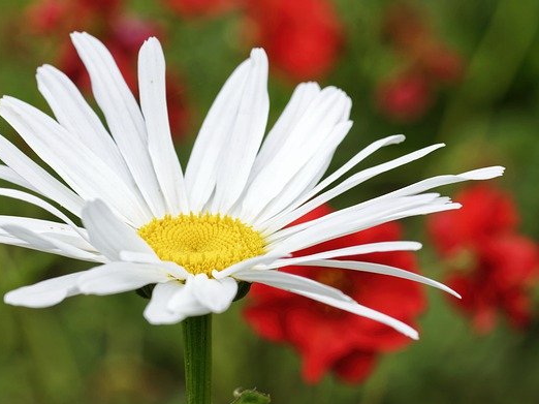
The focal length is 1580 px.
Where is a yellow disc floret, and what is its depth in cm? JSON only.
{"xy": [202, 241], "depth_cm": 25.1}
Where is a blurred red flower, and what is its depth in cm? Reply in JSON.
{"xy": [335, 324], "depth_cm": 29.1}
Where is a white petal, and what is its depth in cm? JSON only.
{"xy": [121, 116], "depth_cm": 26.7}
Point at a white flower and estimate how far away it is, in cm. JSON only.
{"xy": [191, 203], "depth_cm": 27.3}
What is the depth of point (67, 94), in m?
0.259
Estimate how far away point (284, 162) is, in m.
0.264
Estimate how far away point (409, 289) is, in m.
0.296
